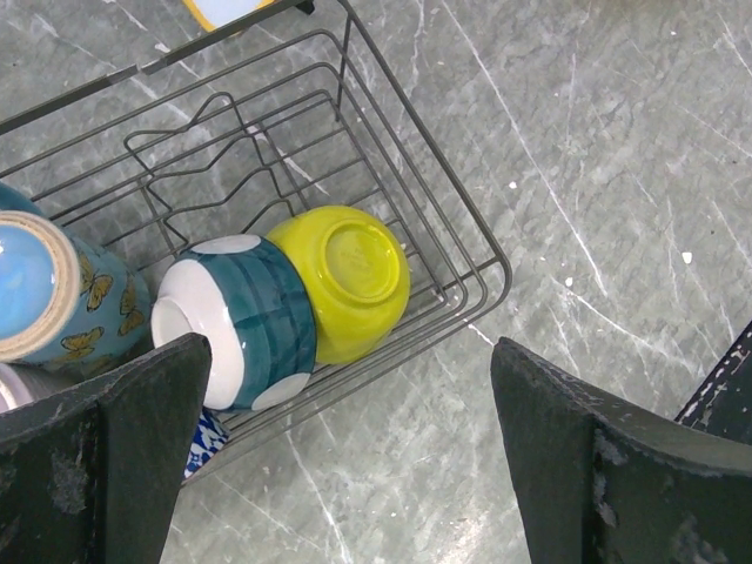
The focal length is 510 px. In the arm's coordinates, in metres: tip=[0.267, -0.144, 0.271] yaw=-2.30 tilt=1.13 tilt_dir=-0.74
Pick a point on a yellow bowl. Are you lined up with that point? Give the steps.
Yellow bowl: at (340, 247)
Spot straight below the gripper: (355, 384)
Offset right in the picture ≈ -0.010 m
Offset up in the picture ≈ 0.082 m
Picture right, in the arm's axes = (cos(yaw), sin(yaw)) = (cos(-2.30), sin(-2.30)) = (-0.666, -0.746)
Picture up, in the arm's axes = (-sin(yaw), cos(yaw)) = (0.746, -0.666)
Move = offset right · picture right + offset up · picture up = -0.010 · (-0.666, -0.746) + 0.082 · (0.746, -0.666) = (0.068, -0.047) m
New position = tip + move = (0.267, -0.144) + (0.068, -0.047) = (0.335, -0.191) m
Length of the move = √(0.068² + (-0.047)²) = 0.083 m
Lined up (within 0.02 m)? 0.083 ≥ 0.02, so no
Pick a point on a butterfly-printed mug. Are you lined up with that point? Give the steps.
Butterfly-printed mug: at (35, 300)
Spot straight below the gripper: (355, 384)
Offset right in the picture ≈ -0.172 m
Offset up in the picture ≈ 0.037 m
Picture right, in the arm's axes = (cos(yaw), sin(yaw)) = (cos(-2.30), sin(-2.30)) = (-0.666, -0.746)
Picture up, in the arm's axes = (-sin(yaw), cos(yaw)) = (0.746, -0.666)
Move = offset right · picture right + offset up · picture up = -0.172 · (-0.666, -0.746) + 0.037 · (0.746, -0.666) = (0.142, 0.104) m
New position = tip + move = (0.267, -0.144) + (0.142, 0.104) = (0.409, -0.040) m
Length of the move = √(0.142² + 0.104²) = 0.176 m
Lined up (within 0.02 m)? 0.176 ≥ 0.02, so no
